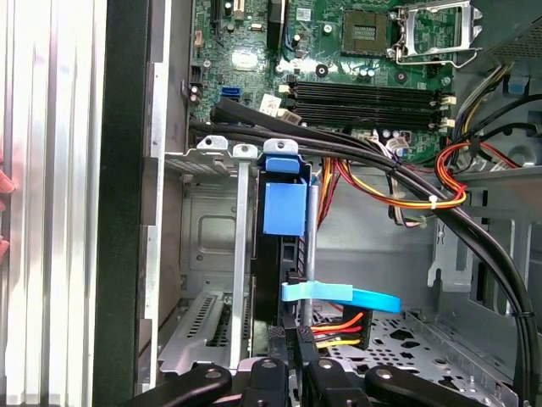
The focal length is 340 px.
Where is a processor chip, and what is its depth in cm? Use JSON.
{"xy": [364, 27], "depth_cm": 30.7}
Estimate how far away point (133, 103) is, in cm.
14.8
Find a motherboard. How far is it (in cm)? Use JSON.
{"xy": [313, 59], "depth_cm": 30.7}
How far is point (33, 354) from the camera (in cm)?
32.2
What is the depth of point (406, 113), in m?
0.306
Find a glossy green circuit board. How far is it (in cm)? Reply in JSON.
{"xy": [234, 58], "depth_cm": 30.4}
